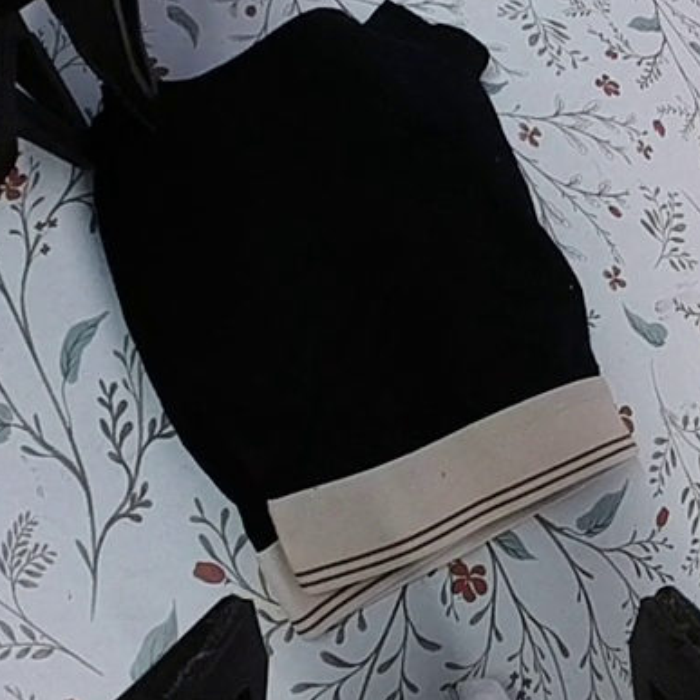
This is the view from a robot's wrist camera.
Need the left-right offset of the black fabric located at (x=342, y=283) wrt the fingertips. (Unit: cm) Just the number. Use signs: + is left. 4
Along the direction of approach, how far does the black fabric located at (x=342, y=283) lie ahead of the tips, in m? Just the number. 0.15
